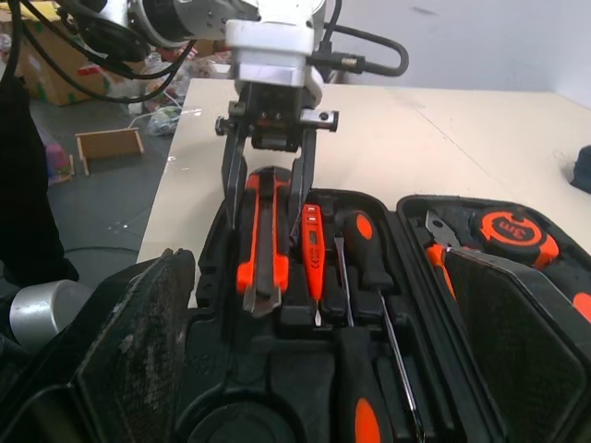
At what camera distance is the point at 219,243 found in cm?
26.6

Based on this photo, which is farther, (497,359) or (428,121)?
(428,121)

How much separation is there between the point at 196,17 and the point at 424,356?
1.003ft

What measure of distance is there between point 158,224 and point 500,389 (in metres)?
0.291

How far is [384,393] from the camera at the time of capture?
194mm

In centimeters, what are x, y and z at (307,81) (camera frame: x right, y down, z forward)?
(0.8, -8.6, 22.0)

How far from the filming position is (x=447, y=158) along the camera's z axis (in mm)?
481

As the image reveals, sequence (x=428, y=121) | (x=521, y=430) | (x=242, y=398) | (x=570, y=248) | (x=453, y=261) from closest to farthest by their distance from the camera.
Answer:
(x=521, y=430) < (x=453, y=261) < (x=242, y=398) < (x=570, y=248) < (x=428, y=121)

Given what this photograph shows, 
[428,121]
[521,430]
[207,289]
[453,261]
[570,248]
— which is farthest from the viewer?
[428,121]

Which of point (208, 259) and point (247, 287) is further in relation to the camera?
point (208, 259)

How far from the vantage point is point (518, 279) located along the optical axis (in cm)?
7.0

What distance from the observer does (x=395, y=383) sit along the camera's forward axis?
0.658 ft

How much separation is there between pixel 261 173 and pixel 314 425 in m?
0.182

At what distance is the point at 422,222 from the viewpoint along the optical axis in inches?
12.75

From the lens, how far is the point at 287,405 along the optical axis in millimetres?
183

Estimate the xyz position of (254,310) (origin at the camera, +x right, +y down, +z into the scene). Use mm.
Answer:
(-22, 48, 201)

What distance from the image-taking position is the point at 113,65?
12.90 inches

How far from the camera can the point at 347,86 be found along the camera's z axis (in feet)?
2.341

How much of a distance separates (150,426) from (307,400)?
136 millimetres

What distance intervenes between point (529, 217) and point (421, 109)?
377 mm

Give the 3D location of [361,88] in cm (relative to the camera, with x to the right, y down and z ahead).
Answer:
(13.3, -26.8, 71.5)

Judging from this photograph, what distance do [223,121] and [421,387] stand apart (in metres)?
0.212

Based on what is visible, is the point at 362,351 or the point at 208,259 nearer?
the point at 362,351
